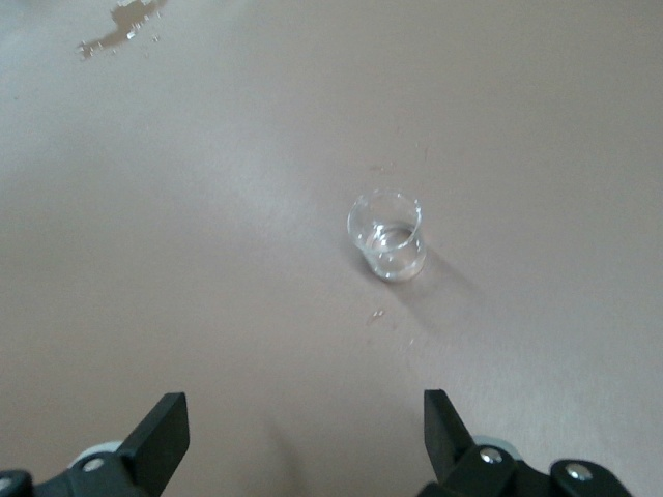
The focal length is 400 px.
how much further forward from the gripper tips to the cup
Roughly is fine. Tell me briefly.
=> 17 centimetres along the approach axis.
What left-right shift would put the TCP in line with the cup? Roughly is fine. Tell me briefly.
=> Probably 5 centimetres right.
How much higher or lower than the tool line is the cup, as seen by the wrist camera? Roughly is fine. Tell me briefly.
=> Nudge it 7 centimetres up.
